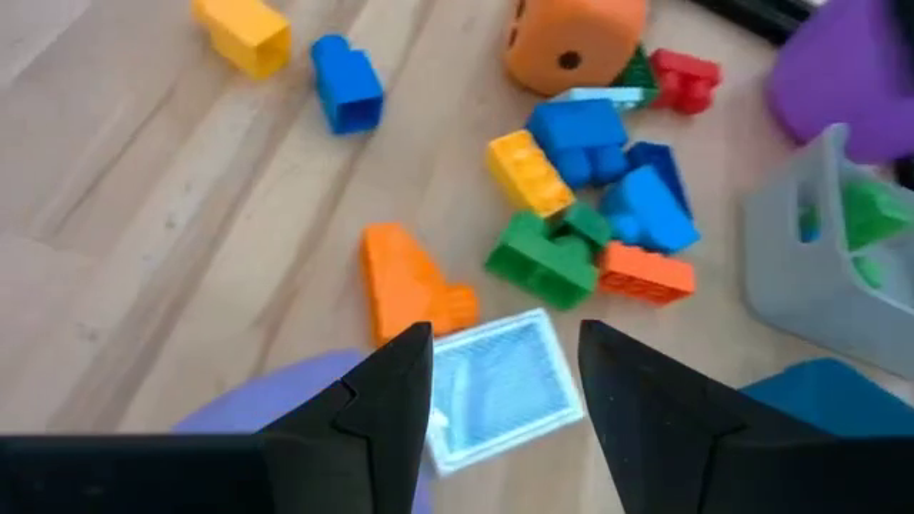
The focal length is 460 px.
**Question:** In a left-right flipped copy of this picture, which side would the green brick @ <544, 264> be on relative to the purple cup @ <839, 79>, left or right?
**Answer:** right

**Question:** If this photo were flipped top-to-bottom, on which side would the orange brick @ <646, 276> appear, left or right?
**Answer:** right

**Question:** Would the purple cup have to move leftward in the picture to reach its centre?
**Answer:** yes

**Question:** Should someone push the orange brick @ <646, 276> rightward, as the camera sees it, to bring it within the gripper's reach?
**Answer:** no

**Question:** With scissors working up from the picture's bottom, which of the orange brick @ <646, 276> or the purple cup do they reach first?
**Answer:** the orange brick

